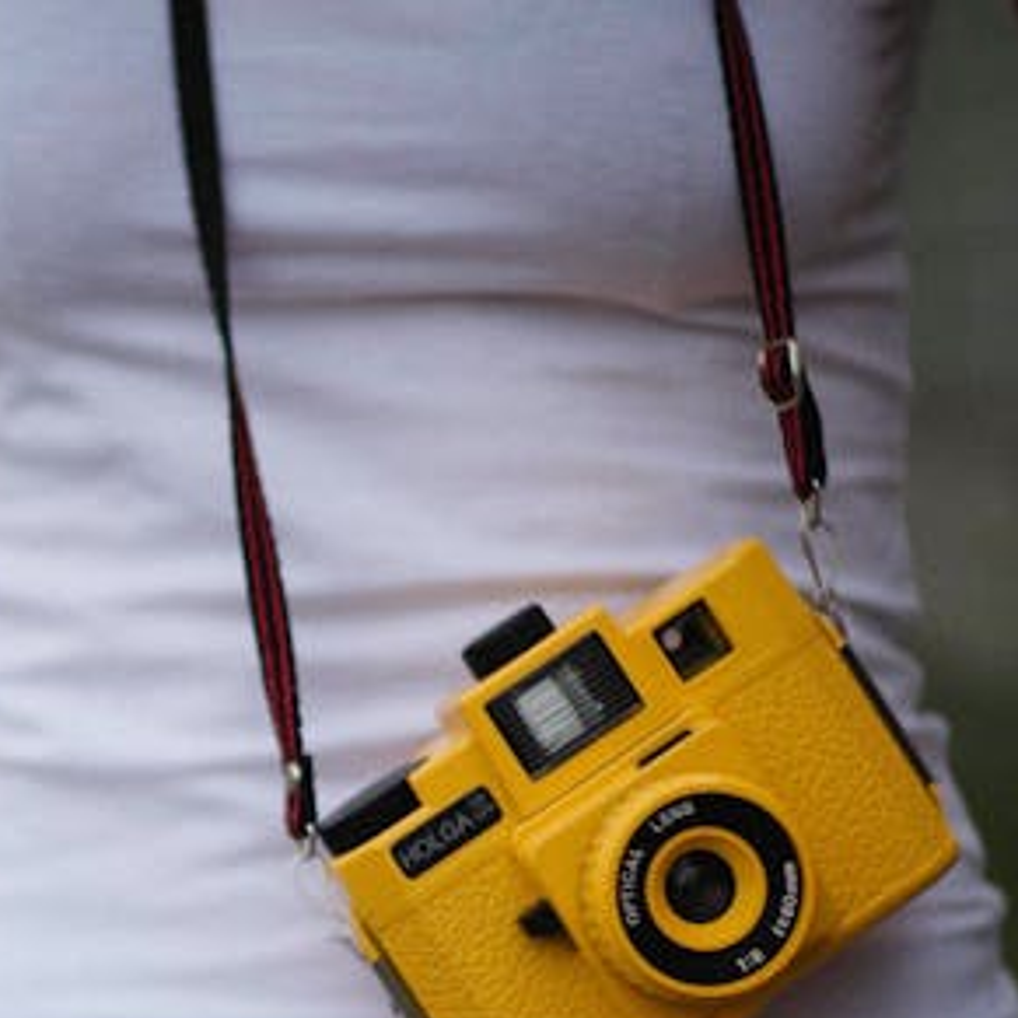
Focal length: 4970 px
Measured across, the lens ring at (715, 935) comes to 5 centimeters.
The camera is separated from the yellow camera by 119 centimeters.
